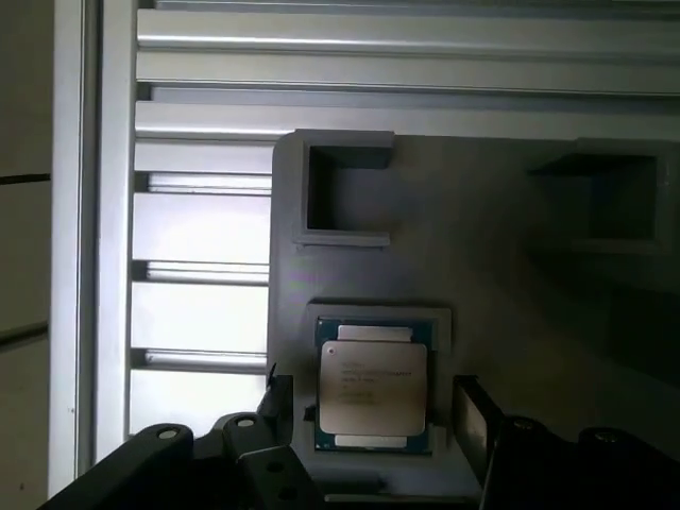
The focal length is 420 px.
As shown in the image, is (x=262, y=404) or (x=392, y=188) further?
(x=392, y=188)

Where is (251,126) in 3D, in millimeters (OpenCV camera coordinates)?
(-39, -58, 183)

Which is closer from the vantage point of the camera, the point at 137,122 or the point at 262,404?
the point at 262,404

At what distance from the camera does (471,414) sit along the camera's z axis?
131 mm

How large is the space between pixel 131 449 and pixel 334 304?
0.097m

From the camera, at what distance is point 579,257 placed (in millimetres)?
176

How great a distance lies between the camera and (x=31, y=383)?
1.045m

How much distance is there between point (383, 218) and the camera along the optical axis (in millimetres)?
177

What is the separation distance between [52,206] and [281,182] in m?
0.103

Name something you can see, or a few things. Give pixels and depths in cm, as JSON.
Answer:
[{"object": "cpu", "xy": [372, 388], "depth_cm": 16.4}, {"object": "grey fixture plate", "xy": [510, 267], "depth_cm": 17.6}]

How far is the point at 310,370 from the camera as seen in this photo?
0.177 m

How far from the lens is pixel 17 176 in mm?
1024

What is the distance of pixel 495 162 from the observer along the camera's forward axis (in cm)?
17.6

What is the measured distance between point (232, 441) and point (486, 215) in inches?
5.16

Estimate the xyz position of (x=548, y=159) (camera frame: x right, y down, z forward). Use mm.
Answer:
(79, -38, 160)

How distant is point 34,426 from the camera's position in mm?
1052

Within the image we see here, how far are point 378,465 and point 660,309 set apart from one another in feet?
0.448
